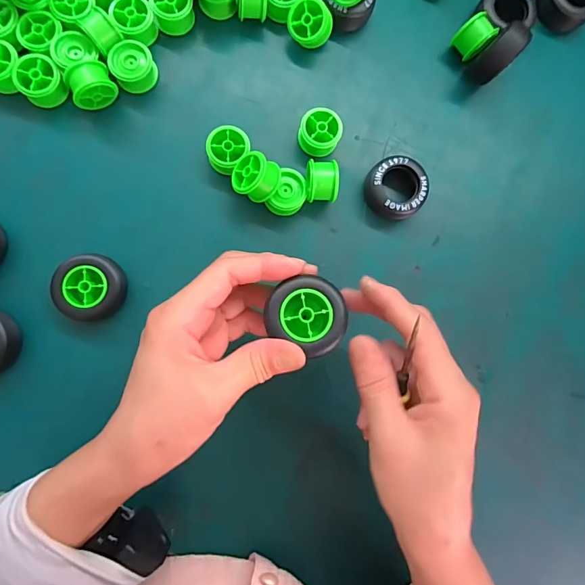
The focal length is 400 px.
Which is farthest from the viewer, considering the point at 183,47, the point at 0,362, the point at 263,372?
the point at 183,47

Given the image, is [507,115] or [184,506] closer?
[184,506]

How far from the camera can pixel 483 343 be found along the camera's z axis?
1.117 feet

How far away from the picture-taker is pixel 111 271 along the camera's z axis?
0.289 m

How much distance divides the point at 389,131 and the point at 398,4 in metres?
0.122

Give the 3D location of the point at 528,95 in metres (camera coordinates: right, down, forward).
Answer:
(0.217, -0.182, 0.353)

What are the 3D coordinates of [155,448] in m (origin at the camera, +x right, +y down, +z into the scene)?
(-0.069, 0.078, 0.206)

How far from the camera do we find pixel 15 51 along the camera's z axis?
0.287 meters

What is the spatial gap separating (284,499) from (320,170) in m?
0.252

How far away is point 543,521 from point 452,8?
0.448 m

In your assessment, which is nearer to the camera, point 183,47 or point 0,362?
point 0,362

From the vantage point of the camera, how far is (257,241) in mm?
328

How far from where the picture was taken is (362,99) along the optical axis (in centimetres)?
33.6

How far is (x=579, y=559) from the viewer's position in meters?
0.341

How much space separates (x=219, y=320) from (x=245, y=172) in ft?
0.376

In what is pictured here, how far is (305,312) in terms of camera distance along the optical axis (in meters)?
0.238

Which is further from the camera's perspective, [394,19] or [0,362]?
[394,19]

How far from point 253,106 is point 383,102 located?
0.374 ft

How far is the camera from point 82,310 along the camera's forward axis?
286mm

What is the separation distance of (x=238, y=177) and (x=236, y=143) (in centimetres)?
3.2

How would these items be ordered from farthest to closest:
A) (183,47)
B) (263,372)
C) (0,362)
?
(183,47) → (0,362) → (263,372)

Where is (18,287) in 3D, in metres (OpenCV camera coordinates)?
(-0.210, -0.004, 0.301)

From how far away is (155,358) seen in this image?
211mm
